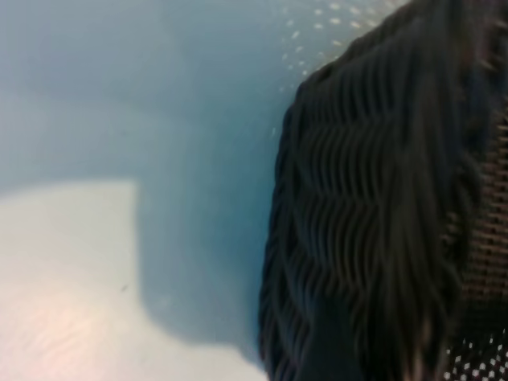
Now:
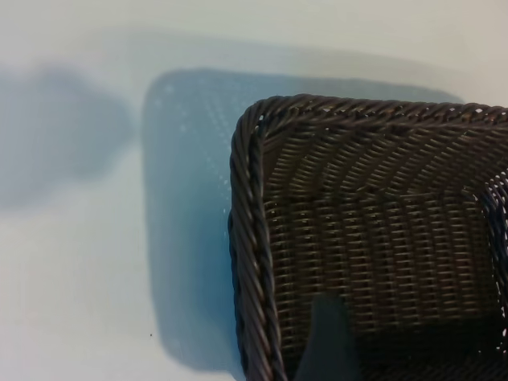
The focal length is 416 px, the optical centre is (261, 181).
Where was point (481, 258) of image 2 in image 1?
out of view
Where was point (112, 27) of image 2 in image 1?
out of view
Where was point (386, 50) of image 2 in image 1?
out of view
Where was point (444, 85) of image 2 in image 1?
out of view
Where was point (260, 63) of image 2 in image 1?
out of view
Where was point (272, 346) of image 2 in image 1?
moved
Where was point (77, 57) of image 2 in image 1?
out of view
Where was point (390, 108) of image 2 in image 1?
out of view
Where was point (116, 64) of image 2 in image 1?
out of view
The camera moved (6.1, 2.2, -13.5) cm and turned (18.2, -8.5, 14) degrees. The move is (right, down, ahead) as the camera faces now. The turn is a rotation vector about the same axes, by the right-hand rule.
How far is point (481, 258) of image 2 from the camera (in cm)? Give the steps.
In image 1: out of view, so can't triangulate
Estimated depth ≈ 23.9 cm
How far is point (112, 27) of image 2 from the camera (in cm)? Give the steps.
In image 1: out of view, so can't triangulate
Estimated depth ≈ 19.5 cm
